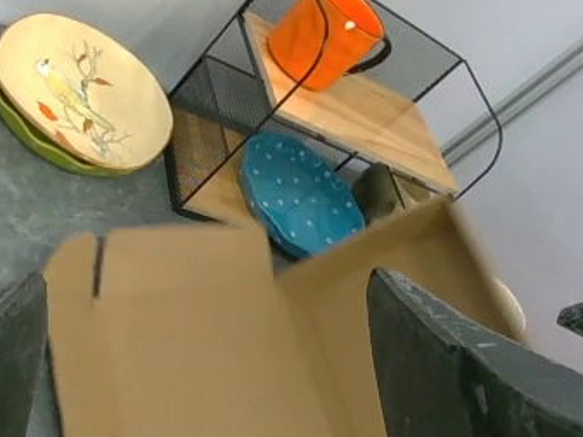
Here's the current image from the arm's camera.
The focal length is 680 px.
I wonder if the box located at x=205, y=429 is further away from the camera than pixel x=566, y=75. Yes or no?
no
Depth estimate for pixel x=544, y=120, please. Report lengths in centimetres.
103.6 cm
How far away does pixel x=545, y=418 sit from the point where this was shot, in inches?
3.0 in
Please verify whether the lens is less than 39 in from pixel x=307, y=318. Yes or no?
yes
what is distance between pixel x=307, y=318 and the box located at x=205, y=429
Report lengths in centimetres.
15.9 cm
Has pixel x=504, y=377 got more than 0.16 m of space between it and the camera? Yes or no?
no
